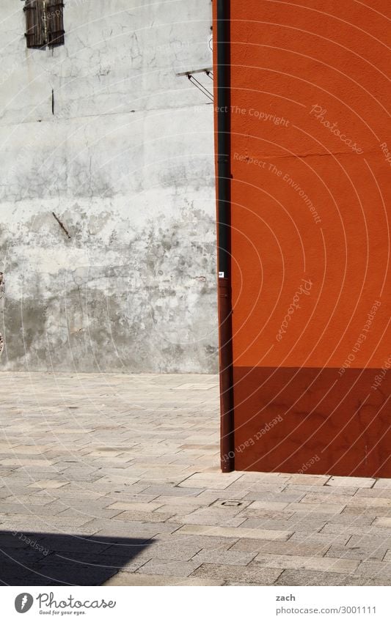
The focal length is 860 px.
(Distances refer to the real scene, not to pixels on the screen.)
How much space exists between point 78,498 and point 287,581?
2.47 meters

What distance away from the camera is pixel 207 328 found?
15.0 m

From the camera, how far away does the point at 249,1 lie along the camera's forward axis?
7340mm

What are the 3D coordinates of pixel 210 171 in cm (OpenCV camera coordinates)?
(26, -244, 1503)

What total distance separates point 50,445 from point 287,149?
156 inches

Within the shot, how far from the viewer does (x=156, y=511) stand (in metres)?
6.20

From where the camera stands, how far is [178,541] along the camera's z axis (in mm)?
5441

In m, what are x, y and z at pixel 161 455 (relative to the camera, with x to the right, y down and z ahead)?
(-0.33, 1.39, 8.30)

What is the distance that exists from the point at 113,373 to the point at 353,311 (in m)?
9.05

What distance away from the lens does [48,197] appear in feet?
53.1

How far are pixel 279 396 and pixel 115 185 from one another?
29.9 feet

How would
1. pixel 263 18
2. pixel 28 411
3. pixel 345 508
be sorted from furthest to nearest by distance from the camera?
pixel 28 411, pixel 263 18, pixel 345 508

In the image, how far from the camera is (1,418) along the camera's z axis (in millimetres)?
10984

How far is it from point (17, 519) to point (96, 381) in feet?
28.3

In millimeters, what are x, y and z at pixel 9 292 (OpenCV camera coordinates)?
(-3587, -353, 16547)

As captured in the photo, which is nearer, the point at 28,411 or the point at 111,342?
the point at 28,411

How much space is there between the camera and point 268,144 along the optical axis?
730cm

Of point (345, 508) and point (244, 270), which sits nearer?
point (345, 508)

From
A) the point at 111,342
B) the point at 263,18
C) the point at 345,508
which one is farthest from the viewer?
the point at 111,342

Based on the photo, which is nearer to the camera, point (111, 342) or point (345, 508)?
point (345, 508)

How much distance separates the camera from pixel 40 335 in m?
16.3

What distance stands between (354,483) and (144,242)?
30.0ft

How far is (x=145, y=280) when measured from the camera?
15398mm
